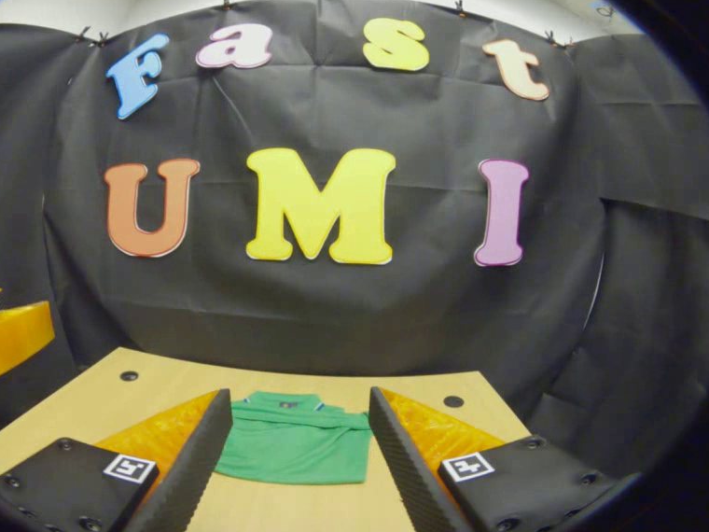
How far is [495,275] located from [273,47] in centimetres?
95.2

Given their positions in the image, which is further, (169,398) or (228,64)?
(228,64)

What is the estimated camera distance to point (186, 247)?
0.69 metres

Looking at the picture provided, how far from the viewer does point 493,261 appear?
2.448 ft

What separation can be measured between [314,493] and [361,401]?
1.076 ft

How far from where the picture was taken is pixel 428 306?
0.77 metres

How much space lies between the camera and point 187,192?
668 millimetres

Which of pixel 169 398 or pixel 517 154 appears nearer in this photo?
pixel 169 398

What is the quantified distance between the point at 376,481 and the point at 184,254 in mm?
741

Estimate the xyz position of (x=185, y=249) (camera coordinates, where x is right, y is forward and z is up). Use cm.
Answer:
(-43.4, 69.0, 4.9)

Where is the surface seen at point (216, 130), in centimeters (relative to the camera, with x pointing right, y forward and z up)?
(-34.0, 65.1, 40.6)

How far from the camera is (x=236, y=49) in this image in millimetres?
604

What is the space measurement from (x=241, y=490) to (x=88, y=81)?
1295mm

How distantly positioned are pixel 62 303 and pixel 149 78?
2.836 ft

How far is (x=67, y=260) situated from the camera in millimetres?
595

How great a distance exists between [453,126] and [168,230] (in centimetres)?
82.8

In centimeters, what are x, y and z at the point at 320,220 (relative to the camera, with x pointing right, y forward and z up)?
(-7.9, 70.9, 12.2)

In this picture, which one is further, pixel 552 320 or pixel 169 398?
pixel 552 320

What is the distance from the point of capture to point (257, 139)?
2.189 feet

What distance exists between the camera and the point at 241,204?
0.69 m

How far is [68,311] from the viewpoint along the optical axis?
632 mm
